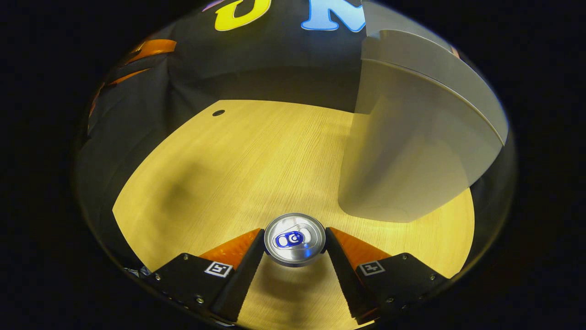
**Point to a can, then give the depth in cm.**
(294,238), 11.8cm

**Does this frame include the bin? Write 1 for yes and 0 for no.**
1

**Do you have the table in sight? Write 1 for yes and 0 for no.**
1

